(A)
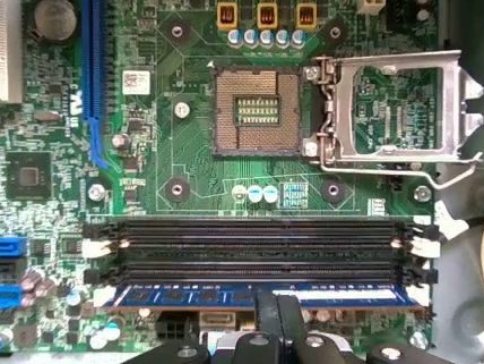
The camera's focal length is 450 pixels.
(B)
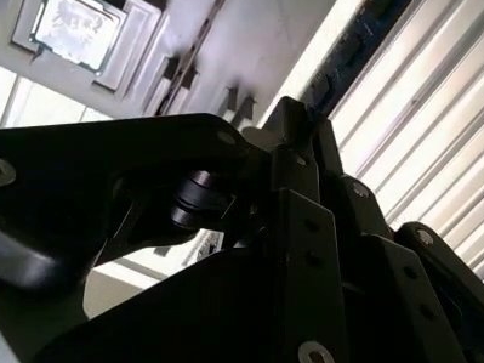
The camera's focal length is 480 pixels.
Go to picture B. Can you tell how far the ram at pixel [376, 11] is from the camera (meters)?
I'd estimate 0.131m.
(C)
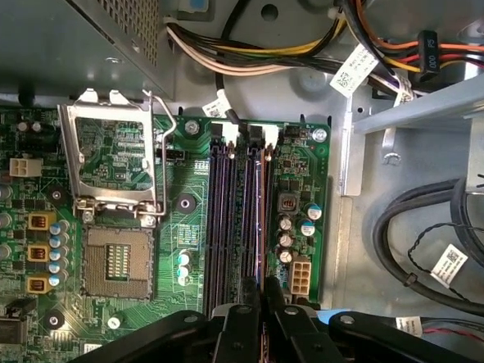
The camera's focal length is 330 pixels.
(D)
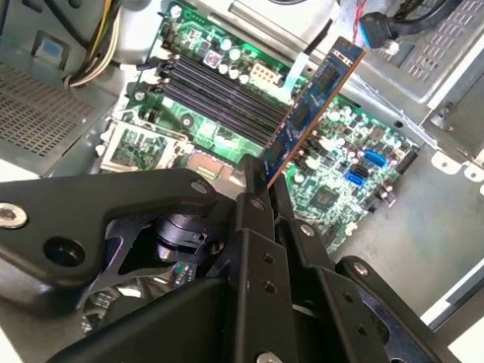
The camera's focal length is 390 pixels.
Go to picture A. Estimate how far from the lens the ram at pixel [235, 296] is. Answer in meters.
Depth: 0.200m.
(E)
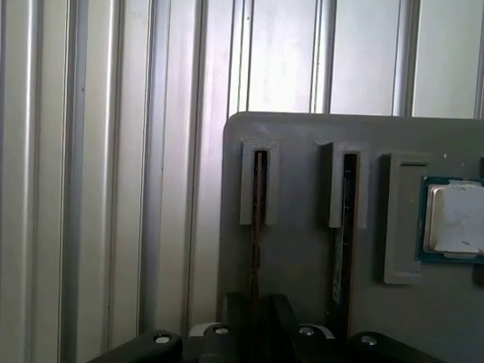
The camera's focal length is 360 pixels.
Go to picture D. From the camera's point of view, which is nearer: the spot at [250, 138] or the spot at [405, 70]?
Pretty sure it's the spot at [405, 70].
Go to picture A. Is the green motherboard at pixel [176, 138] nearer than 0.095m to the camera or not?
No
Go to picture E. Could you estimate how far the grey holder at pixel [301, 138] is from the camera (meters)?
0.165m.
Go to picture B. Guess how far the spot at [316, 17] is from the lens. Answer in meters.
That's 0.238m.
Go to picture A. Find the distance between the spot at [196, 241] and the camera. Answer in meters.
Roughly 0.214m from the viewpoint.
